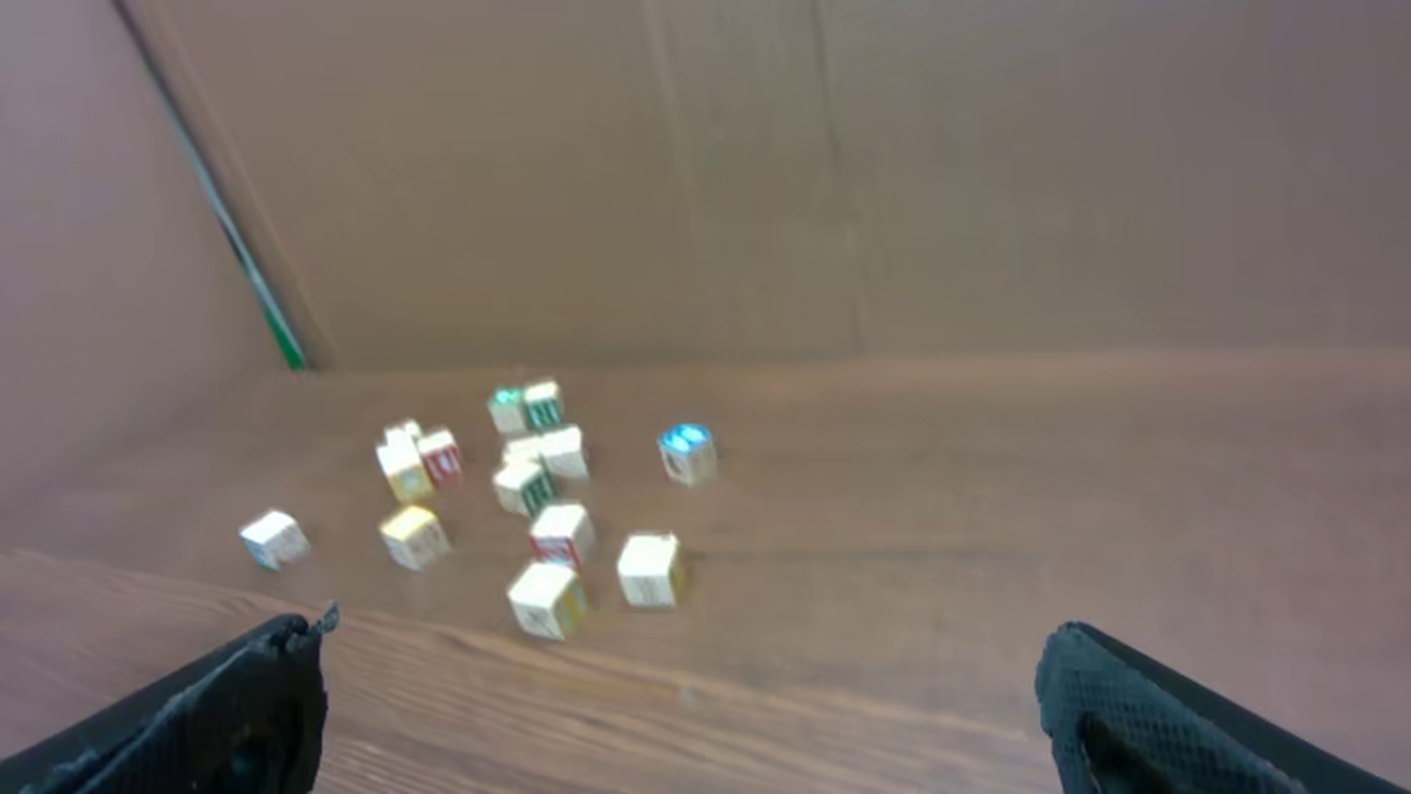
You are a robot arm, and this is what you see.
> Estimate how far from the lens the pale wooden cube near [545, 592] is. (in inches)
16.2 inches.
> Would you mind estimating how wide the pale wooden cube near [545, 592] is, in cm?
4.4 centimeters.
